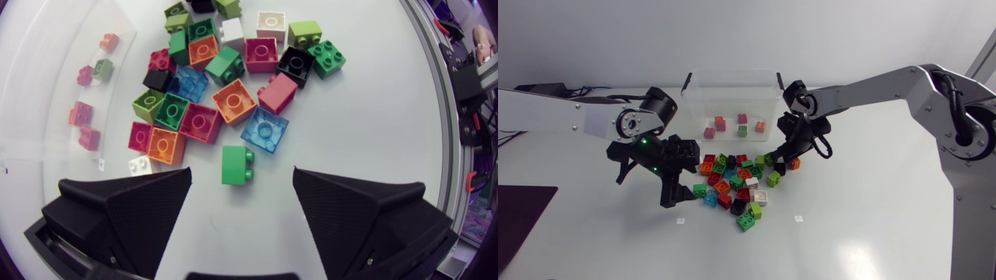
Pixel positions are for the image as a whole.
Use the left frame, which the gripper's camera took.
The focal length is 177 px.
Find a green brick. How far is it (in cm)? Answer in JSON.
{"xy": [235, 165], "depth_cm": 13.8}
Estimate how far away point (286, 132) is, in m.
0.17
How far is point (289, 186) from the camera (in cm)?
15.7
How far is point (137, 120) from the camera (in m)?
0.20
